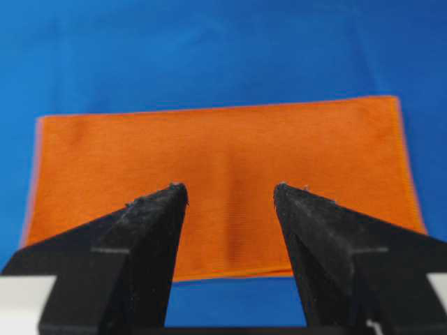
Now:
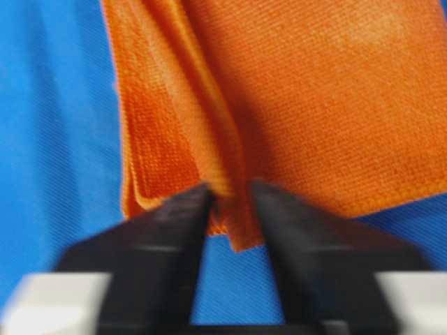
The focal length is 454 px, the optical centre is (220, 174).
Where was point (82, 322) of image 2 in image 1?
on the gripper
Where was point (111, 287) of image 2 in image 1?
on the gripper
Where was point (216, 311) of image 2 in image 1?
out of view
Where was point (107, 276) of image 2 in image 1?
on the gripper
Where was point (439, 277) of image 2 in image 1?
on the gripper
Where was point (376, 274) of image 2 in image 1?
on the gripper
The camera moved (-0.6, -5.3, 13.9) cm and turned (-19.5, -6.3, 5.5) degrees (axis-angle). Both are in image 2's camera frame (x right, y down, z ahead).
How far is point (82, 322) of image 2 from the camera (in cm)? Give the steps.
Same point in image 1: it moves with the camera, so can't triangulate
Depth ≈ 7.7 cm
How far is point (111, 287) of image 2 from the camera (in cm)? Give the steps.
Same point in image 1: it moves with the camera, so can't triangulate
Depth ≈ 7.7 cm
